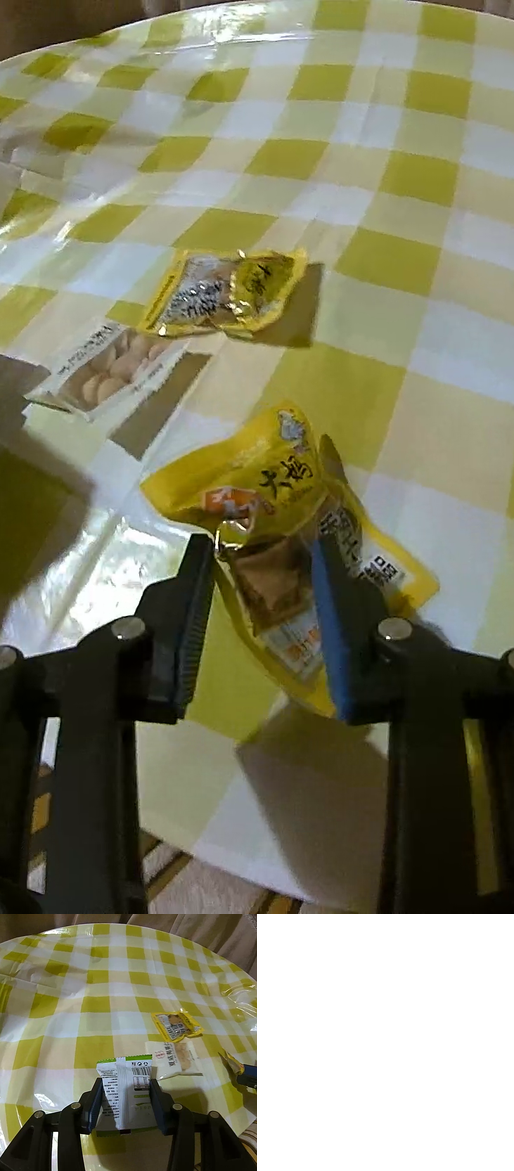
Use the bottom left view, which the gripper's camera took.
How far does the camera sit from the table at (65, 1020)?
Somewhere near 20.4 centimetres.
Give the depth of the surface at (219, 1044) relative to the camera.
Estimated at 22.5 centimetres.
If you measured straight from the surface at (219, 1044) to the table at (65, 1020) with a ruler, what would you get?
That's roughly 30.7 centimetres.
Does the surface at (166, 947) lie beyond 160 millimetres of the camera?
yes
